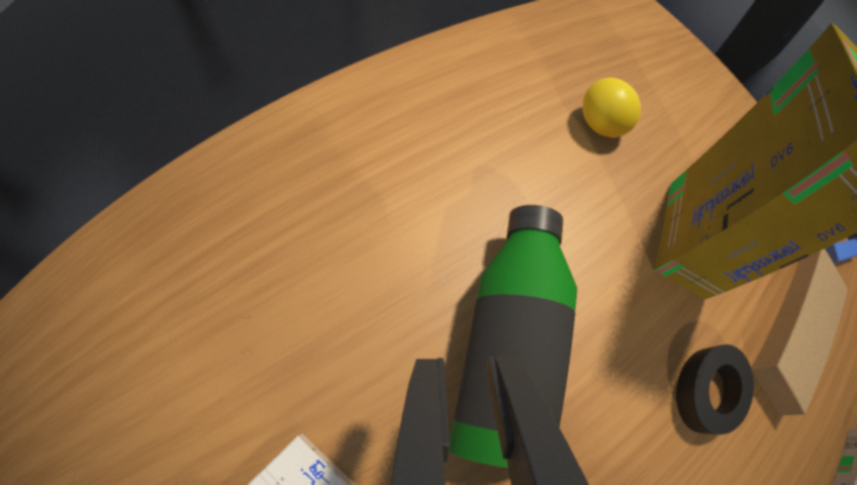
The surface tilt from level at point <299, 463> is 0 degrees.
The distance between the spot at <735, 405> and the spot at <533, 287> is 171 mm.
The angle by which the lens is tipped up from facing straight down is 20 degrees.
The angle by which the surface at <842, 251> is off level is 1 degree.
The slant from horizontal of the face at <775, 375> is 89 degrees.
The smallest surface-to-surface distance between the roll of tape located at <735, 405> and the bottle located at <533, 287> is 92 mm.
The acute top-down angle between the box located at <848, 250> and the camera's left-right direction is 6 degrees.
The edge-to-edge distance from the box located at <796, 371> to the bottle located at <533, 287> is 166 mm.
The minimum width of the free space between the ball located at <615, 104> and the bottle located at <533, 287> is 88 mm.
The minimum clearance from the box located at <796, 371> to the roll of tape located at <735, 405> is 19 mm.
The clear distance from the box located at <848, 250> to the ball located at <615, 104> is 260 mm.
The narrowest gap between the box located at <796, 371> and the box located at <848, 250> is 38 mm.
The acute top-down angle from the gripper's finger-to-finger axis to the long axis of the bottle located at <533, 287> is 78 degrees.
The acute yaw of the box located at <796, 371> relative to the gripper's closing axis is 39 degrees.
